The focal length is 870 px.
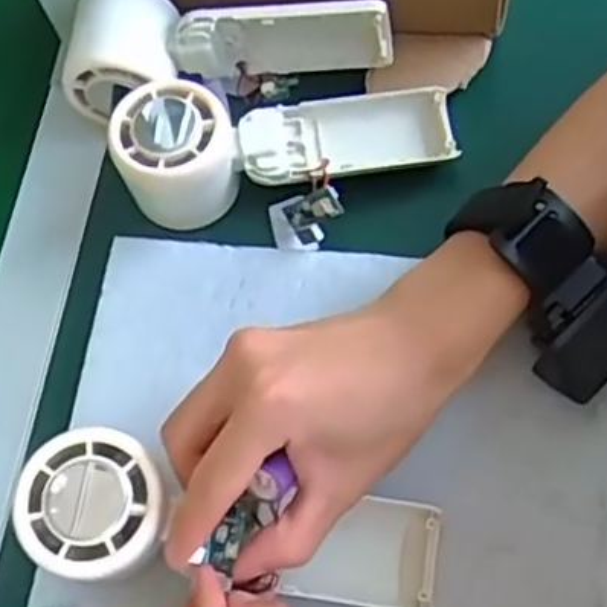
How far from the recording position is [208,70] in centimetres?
45.9

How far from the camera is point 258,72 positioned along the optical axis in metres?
0.47

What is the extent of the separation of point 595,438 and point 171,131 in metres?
0.28

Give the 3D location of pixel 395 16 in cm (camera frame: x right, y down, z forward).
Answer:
(4.9, -15.3, 46.1)

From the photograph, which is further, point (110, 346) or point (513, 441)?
point (110, 346)

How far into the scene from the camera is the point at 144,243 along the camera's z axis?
43.7 cm

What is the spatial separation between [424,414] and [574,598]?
10.3 centimetres

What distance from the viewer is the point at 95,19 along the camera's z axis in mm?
471

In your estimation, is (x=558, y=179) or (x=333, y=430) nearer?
(x=333, y=430)

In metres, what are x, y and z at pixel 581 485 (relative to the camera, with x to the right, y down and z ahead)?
(0.119, 0.078, 0.368)

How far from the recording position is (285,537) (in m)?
0.32

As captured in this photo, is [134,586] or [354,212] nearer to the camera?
[134,586]

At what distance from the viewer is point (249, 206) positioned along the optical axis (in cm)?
44.9

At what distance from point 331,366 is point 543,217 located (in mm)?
109

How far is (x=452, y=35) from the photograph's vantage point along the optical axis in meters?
0.47

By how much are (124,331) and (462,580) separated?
193 mm

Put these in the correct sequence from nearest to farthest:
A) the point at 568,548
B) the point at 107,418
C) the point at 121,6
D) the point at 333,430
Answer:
1. the point at 333,430
2. the point at 568,548
3. the point at 107,418
4. the point at 121,6

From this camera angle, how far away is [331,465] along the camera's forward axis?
12.56 inches

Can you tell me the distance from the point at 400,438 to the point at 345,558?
0.06 m

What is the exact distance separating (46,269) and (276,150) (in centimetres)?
13.4

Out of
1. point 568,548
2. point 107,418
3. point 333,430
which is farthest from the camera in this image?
point 107,418

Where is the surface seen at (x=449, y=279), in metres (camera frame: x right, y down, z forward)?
(0.060, -0.010, 0.356)

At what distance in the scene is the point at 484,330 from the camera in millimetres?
344
